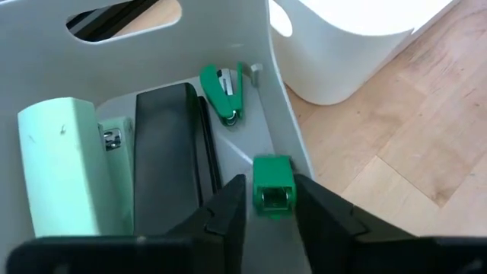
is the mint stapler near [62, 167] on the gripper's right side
No
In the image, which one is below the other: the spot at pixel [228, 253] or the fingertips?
The spot at pixel [228, 253]
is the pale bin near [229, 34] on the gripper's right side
No
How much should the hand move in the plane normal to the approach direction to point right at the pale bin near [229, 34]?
Left: 0.019 m; up: 0.064 m
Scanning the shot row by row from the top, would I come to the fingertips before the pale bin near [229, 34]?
No
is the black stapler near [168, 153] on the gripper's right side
No
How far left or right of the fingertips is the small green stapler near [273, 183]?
Right: 0.001 m
